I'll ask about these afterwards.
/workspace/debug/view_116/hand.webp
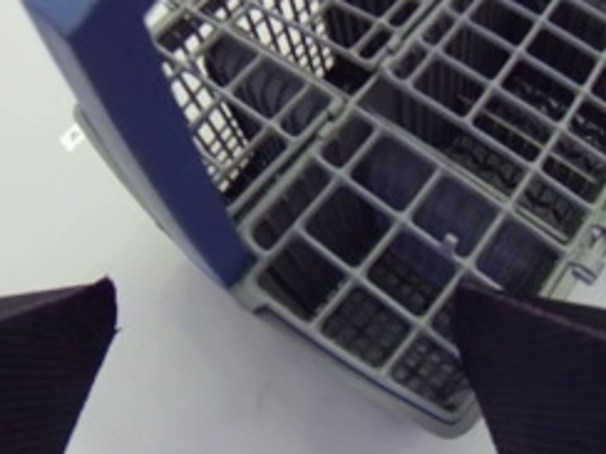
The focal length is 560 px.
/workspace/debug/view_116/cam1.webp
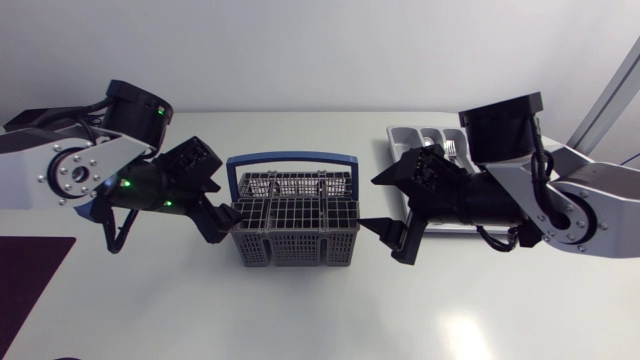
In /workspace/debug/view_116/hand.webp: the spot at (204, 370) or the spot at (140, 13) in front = spot at (140, 13)
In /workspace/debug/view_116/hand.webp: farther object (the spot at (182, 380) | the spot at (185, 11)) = spot at (182, 380)
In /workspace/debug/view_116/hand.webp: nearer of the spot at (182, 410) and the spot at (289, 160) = spot at (289, 160)
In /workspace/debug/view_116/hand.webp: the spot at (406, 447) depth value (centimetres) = 23
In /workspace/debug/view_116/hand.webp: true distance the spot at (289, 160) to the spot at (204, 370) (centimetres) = 14
